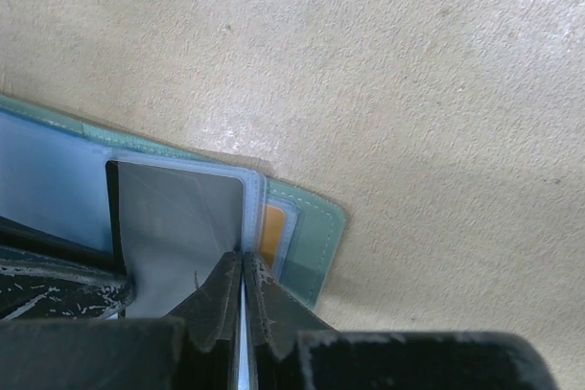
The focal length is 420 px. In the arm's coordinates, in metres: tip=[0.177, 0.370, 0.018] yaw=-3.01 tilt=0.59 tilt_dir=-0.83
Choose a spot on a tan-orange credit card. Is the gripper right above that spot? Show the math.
Tan-orange credit card: at (273, 215)
Going straight down, the gripper lands at: (252, 254)
Offset right in the picture ≈ 0.008 m
Offset up in the picture ≈ 0.018 m
Picture right, in the arm's axes = (cos(yaw), sin(yaw)) = (cos(-3.01), sin(-3.01)) = (-0.991, -0.131)
Picture up, in the arm's axes = (-sin(yaw), cos(yaw)) = (0.131, -0.991)
Move = offset right × picture right + offset up × picture up = 0.008 × (-0.991, -0.131) + 0.018 × (0.131, -0.991) = (-0.006, -0.019) m
New position = tip + move = (0.177, 0.370) + (-0.006, -0.019) = (0.171, 0.351) m
Length of the move = √((-0.006)² + (-0.019)²) = 0.01992 m
Lined up (within 0.02 m)? 0.01992 < 0.02, so yes
